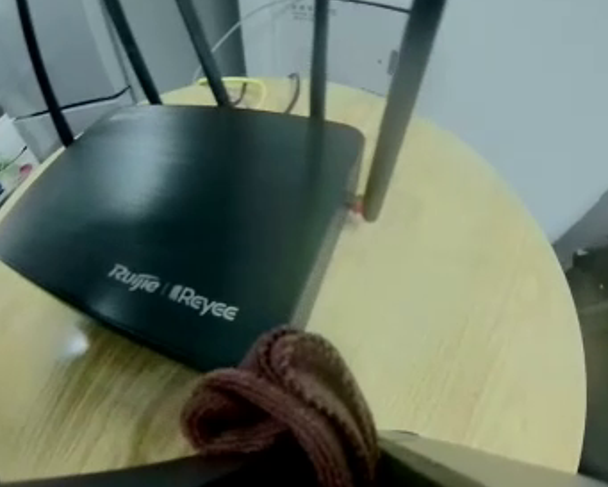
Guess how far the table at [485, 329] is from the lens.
14.0 cm
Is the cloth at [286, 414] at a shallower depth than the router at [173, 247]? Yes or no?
Yes
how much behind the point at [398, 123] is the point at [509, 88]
27.8 cm
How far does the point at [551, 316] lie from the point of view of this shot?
14.2 cm
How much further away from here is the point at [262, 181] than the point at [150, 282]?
3.6 cm
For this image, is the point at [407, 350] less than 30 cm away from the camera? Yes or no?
Yes
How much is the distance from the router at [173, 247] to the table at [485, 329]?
18.6 cm
